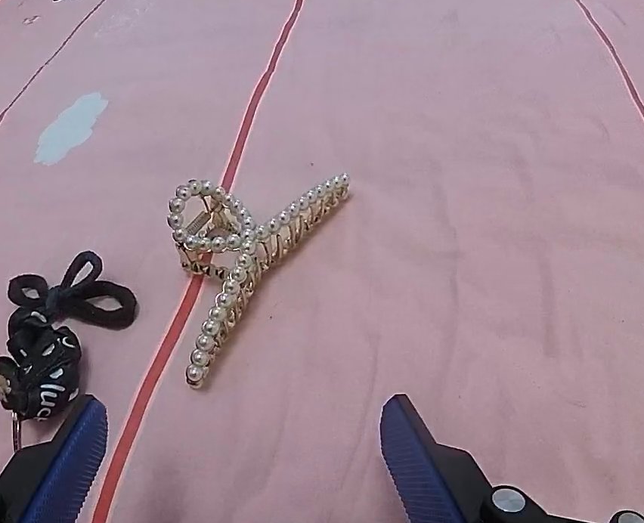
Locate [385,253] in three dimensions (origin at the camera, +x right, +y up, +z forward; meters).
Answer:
(0.027, 0.003, 0.194)

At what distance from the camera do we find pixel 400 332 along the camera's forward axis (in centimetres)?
17.3

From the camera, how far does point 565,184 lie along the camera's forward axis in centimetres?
20.4

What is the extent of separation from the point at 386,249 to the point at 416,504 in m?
0.118

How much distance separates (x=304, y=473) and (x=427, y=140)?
0.169 m

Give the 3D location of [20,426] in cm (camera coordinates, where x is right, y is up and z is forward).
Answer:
(-13.1, -7.2, 16.4)

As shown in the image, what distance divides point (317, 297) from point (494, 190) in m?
0.099

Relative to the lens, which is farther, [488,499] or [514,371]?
[514,371]

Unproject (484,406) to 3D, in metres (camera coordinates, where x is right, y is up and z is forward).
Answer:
(0.059, -0.050, 0.152)

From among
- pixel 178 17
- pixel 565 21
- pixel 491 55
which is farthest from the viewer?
pixel 178 17

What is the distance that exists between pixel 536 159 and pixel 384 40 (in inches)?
5.59

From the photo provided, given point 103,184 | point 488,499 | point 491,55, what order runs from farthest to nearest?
point 491,55 > point 103,184 > point 488,499

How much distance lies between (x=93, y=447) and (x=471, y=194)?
183 mm

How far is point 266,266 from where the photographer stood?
191 mm

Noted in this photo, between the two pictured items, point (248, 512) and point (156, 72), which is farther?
point (156, 72)

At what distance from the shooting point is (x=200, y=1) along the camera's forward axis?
0.384 metres

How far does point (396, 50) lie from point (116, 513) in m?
0.302

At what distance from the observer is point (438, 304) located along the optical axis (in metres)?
0.177

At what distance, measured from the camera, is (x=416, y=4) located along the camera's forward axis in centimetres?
32.3

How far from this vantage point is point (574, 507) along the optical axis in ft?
0.416

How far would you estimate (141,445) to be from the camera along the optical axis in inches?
6.15

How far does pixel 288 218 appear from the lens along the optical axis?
0.189m

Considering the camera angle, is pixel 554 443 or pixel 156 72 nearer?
pixel 554 443
